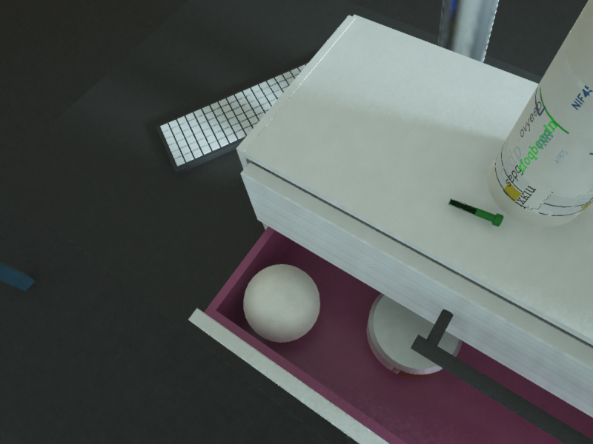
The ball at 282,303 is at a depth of 37 centimetres.
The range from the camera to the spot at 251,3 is 107 centimetres.
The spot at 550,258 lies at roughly 26 centimetres from the camera.
